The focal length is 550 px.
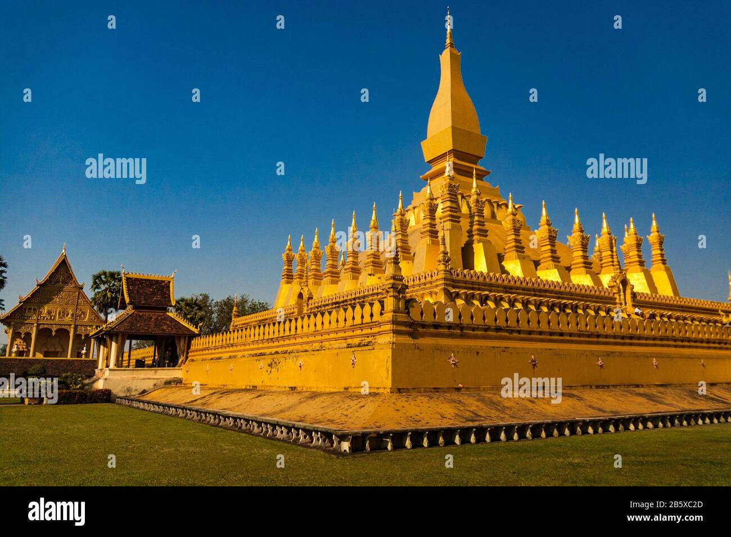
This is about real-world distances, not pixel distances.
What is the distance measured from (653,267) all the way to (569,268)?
6081mm

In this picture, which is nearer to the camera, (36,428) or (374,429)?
(374,429)

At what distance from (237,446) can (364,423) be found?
2663 millimetres

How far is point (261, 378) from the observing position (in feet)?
70.3

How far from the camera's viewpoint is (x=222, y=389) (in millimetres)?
24234

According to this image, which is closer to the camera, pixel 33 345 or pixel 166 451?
pixel 166 451

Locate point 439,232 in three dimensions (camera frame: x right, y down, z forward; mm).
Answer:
(3515, -1724, 26047)

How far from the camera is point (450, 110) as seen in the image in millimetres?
35781

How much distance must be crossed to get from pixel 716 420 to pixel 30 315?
52.0 metres

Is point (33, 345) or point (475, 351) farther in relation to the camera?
point (33, 345)

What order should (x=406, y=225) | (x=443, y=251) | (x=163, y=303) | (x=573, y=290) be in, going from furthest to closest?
(x=163, y=303) > (x=406, y=225) > (x=573, y=290) > (x=443, y=251)

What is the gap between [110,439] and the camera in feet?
42.4

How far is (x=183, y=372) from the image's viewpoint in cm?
3209

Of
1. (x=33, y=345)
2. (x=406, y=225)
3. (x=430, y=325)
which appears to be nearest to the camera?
(x=430, y=325)

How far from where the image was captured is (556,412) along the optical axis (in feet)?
45.3

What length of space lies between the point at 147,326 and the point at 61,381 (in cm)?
552

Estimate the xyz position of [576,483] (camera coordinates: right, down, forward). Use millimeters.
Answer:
(2839, 2892, 7367)

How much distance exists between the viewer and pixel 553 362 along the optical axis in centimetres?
1684

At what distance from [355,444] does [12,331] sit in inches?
1934

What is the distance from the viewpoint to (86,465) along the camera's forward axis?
9.27 metres

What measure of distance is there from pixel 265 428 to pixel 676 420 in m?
11.2

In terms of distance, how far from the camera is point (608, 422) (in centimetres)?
1366

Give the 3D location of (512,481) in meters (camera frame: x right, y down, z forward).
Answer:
(2.01, 2.91, 7.50)
